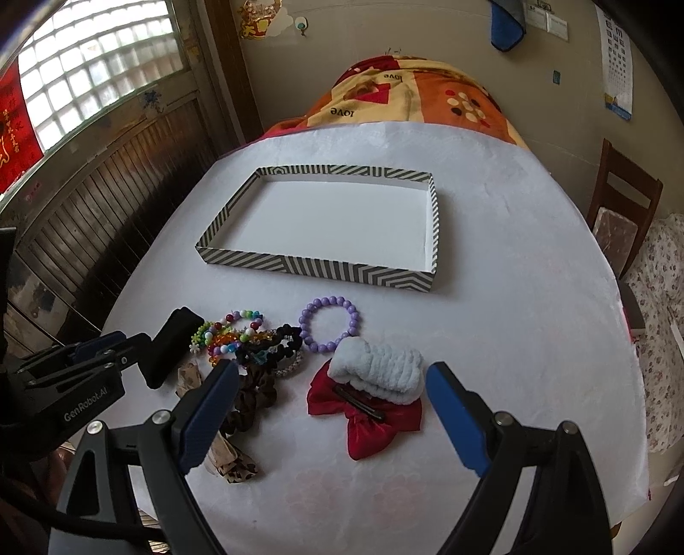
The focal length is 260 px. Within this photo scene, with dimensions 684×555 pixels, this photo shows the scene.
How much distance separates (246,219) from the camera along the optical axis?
1.386 ft

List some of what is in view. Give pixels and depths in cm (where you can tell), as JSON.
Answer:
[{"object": "orange patterned blanket", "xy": [406, 96], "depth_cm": 47.8}, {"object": "wooden chair", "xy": [627, 201]}, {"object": "white fluffy band", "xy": [378, 369]}, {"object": "red bow", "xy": [366, 420], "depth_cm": 21.0}, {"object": "striped tray", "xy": [316, 267], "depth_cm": 31.0}, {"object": "black band", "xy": [169, 346]}]

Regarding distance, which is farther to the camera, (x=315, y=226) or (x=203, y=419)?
(x=315, y=226)

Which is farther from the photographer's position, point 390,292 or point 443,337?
point 390,292

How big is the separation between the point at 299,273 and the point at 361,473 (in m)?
0.241

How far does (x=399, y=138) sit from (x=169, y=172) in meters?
0.569

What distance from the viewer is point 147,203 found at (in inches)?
19.58

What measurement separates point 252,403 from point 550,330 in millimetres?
356

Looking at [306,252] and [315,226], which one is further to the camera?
[315,226]

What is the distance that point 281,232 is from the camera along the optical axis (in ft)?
1.277

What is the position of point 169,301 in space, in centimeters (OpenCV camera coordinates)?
(-24.1, 1.5, 34.0)

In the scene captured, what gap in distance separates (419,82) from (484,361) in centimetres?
70.8

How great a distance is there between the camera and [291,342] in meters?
0.263

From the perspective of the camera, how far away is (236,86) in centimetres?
62.7

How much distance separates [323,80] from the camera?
639 millimetres

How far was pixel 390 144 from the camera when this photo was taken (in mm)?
444

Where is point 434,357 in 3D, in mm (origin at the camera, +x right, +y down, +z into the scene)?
(108, 69, 250)

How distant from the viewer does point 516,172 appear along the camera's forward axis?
39.5cm
